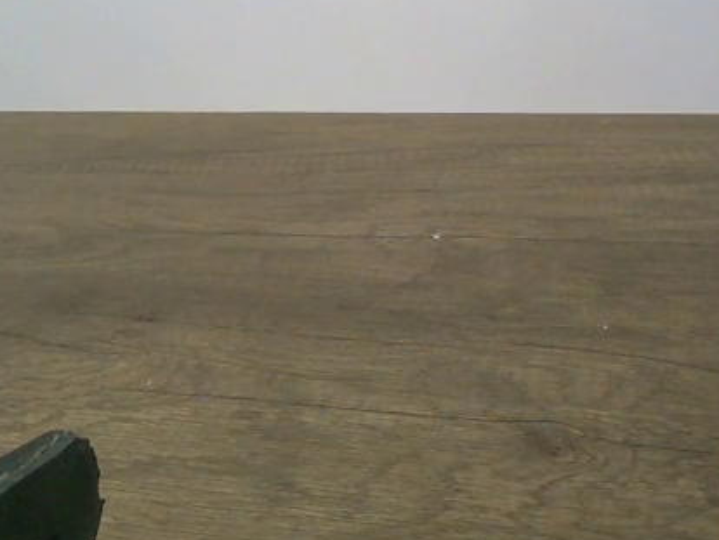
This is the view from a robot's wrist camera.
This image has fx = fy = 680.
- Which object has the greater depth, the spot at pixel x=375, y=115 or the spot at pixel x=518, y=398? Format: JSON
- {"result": "spot at pixel x=375, y=115"}
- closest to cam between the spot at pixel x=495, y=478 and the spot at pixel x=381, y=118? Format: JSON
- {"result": "spot at pixel x=495, y=478"}
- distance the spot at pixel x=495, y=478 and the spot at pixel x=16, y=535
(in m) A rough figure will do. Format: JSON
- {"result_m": 0.18}
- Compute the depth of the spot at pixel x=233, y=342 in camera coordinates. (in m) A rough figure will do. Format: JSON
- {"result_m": 0.31}
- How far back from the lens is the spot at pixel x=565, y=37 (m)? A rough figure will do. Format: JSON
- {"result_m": 0.45}
